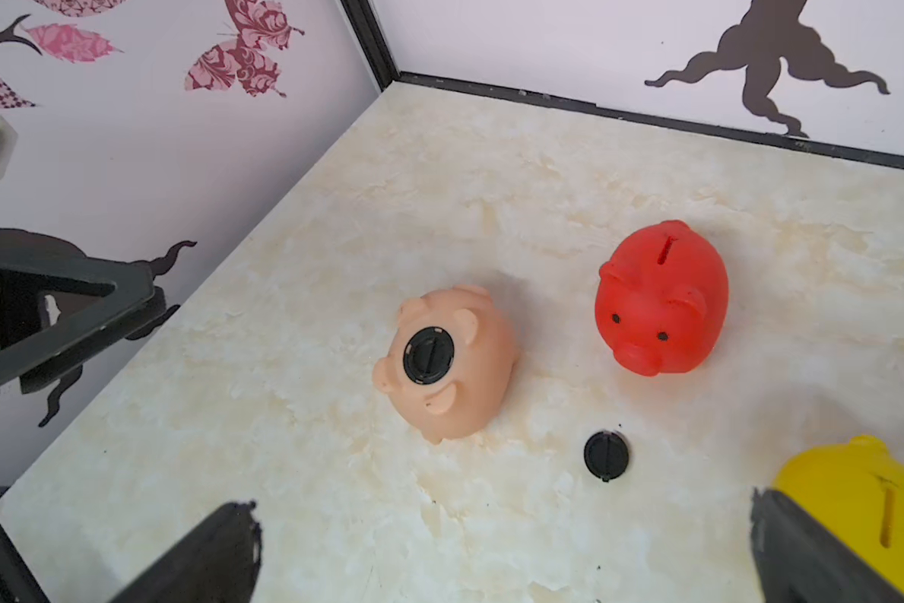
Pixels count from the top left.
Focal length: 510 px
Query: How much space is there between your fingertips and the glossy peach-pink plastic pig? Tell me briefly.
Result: The separation between the fingertips and the glossy peach-pink plastic pig measures 0.312 m.
